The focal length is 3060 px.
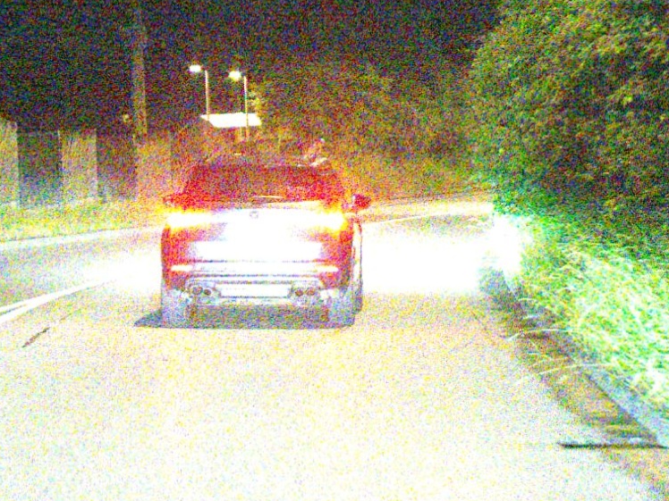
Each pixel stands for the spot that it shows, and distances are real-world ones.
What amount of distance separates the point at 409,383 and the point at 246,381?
1.17 metres

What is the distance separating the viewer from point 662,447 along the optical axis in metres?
17.1

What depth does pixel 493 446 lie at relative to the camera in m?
17.2

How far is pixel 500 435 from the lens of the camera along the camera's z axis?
18.1 m

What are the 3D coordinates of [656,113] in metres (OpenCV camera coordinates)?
(2.54, -1.07, 24.27)

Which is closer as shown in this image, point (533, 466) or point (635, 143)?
point (533, 466)

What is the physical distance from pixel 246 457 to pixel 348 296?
1068cm

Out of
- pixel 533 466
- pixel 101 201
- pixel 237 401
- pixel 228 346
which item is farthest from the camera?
pixel 101 201

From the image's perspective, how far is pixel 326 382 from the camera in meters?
22.0

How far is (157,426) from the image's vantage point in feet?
60.0

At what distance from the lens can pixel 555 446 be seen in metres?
17.1

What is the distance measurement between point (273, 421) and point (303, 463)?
2.51 meters

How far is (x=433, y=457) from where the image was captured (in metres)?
16.5

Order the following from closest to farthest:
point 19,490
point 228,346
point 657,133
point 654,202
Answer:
point 19,490, point 654,202, point 657,133, point 228,346

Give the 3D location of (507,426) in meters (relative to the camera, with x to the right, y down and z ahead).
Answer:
(1.04, 1.06, 18.55)

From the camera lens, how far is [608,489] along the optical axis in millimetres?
14881

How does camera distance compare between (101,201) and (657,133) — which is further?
(101,201)

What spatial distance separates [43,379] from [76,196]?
134 feet

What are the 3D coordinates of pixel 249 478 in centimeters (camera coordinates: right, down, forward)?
(-43, 113, 1532)

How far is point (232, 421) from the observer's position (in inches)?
737

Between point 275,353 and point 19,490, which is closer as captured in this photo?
point 19,490

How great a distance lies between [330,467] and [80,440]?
203 cm

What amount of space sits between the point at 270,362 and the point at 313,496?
957 centimetres
